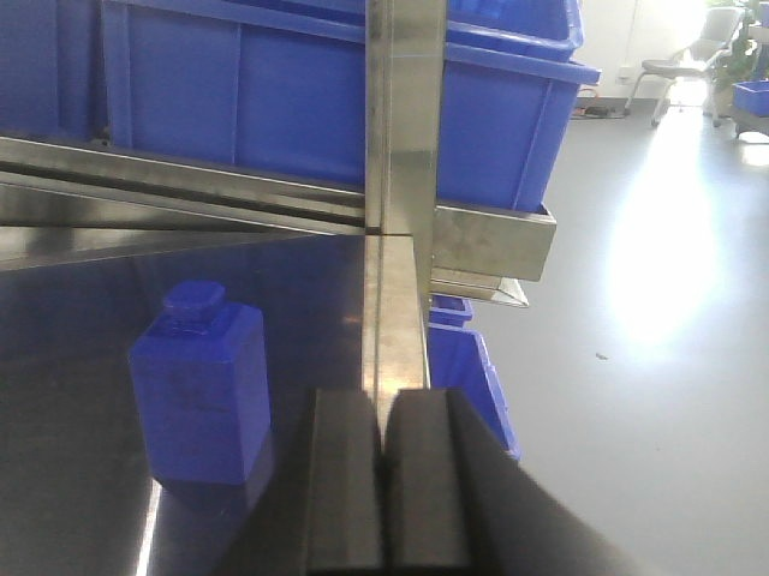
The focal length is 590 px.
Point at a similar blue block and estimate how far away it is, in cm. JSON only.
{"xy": [198, 363], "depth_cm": 25.0}
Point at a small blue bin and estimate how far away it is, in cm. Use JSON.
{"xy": [52, 93], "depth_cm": 61.3}
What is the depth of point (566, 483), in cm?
133.0
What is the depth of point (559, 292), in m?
2.13
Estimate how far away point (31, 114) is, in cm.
61.9
